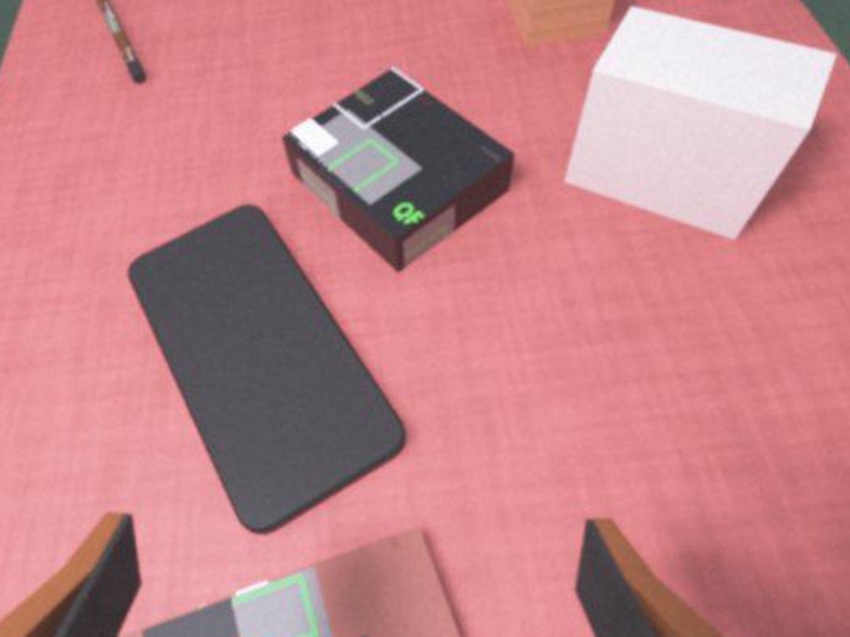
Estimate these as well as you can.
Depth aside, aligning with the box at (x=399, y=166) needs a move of 1.8 centimetres right and 6.2 centimetres up.
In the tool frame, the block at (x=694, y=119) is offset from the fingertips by 14.0 centimetres right, 8.6 centimetres up and 16.0 centimetres forward.
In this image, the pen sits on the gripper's left.
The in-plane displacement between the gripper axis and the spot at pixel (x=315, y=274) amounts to 2.3 centimetres left and 1.0 centimetres up.
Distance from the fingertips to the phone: 15.1 centimetres.
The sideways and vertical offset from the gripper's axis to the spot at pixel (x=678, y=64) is 13.5 centimetres right and 10.8 centimetres up.
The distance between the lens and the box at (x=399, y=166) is 30.4 centimetres.
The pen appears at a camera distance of 41.9 centimetres.
